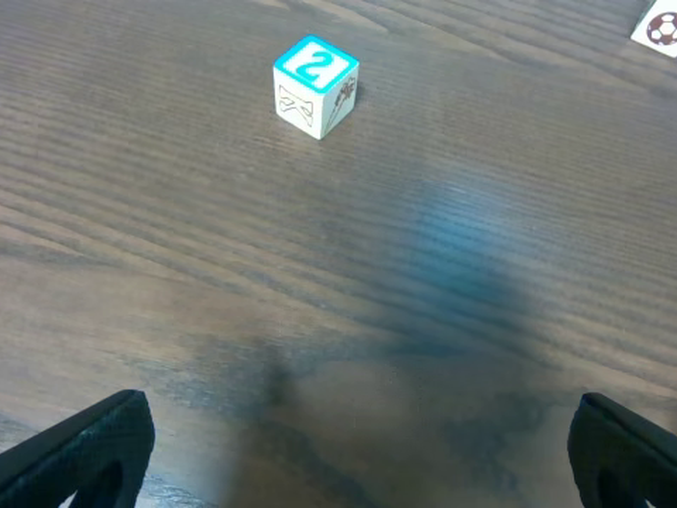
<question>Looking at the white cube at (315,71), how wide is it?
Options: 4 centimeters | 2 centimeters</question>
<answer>4 centimeters</answer>
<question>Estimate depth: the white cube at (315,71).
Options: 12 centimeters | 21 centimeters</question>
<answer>21 centimeters</answer>
